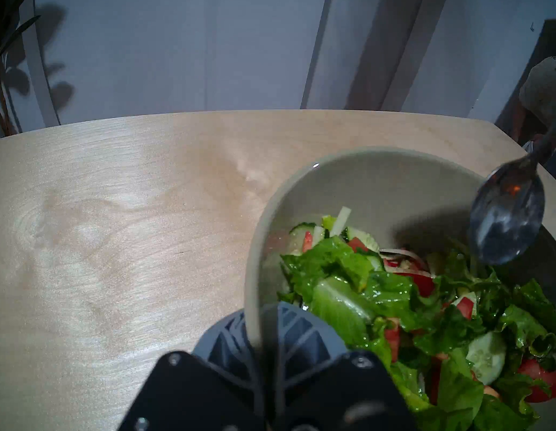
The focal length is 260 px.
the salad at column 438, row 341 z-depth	14.1 centimeters
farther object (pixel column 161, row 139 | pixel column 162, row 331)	Pixel column 161, row 139
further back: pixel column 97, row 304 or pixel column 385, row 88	Pixel column 385, row 88
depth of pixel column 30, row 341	13.7 centimeters
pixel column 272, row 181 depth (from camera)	28.9 centimeters
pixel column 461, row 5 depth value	130.0 centimeters
